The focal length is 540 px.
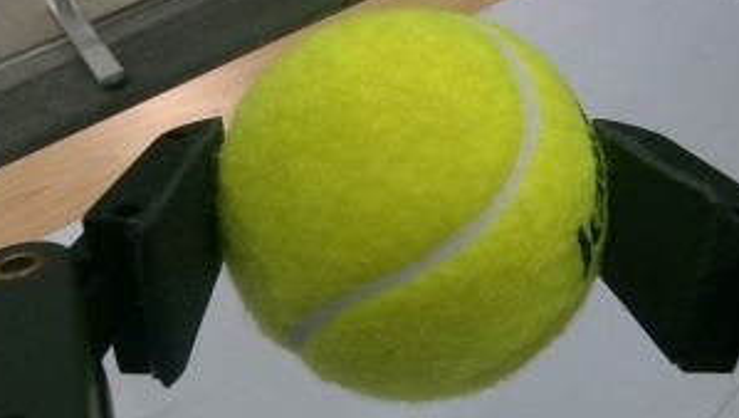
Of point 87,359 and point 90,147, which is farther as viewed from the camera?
point 90,147

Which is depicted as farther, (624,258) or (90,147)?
(90,147)

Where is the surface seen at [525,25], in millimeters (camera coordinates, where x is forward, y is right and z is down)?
(440, 128, -151)

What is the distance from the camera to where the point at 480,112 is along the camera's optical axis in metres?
0.082

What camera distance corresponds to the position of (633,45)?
1.387ft

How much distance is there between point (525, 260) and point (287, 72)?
0.050 meters

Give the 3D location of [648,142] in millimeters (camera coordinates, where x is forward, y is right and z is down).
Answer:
(97, 51, -12)

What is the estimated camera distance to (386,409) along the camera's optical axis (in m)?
0.252

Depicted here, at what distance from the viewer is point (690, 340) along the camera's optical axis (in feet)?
0.272

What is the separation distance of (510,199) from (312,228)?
30 mm

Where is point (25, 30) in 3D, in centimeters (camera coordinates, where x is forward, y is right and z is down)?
(163.8, -105.9, -54.9)

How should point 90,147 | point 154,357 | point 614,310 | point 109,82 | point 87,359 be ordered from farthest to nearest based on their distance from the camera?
1. point 109,82
2. point 90,147
3. point 614,310
4. point 154,357
5. point 87,359

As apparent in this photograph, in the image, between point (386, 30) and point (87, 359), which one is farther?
point (386, 30)

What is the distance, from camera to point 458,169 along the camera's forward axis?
79mm

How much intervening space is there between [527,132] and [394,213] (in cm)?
2.5

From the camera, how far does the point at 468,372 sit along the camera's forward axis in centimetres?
8.7

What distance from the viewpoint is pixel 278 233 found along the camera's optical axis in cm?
8.7

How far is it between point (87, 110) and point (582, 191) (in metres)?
1.561

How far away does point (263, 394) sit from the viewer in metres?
0.257

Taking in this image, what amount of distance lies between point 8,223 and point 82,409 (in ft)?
1.199

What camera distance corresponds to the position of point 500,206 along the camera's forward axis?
0.260 ft

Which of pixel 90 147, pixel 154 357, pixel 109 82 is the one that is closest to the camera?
pixel 154 357

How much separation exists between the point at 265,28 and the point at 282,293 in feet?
5.502
